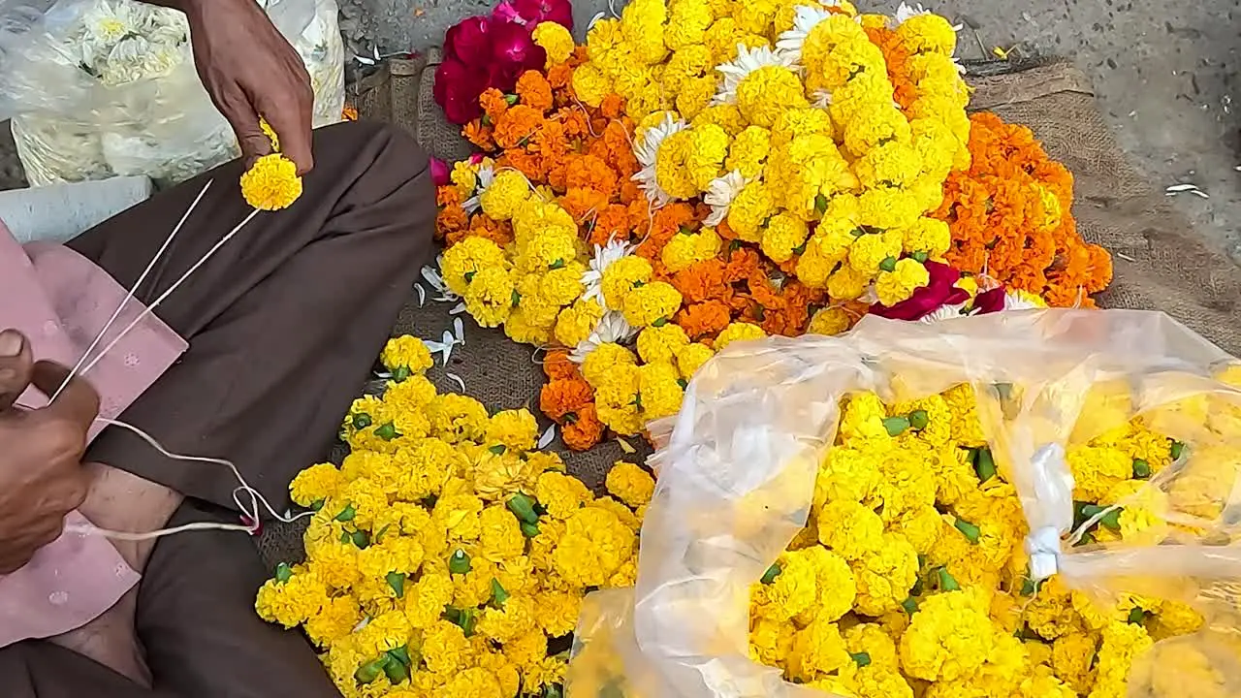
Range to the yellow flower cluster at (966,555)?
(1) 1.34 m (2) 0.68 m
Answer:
1
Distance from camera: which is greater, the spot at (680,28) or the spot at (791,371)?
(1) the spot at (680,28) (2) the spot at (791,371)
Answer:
1
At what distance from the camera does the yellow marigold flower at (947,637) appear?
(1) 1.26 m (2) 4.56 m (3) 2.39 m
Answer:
1
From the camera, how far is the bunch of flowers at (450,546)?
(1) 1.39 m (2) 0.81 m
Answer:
1
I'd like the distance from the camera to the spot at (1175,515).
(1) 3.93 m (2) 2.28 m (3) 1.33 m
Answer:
3
